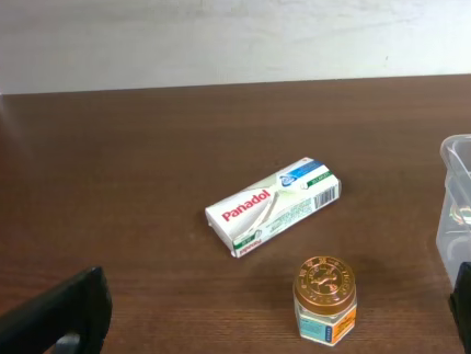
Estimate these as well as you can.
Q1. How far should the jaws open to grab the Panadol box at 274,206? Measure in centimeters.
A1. 5.2

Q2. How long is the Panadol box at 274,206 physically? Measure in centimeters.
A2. 12.4

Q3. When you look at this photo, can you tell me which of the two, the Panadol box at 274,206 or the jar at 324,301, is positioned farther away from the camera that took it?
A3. Panadol box

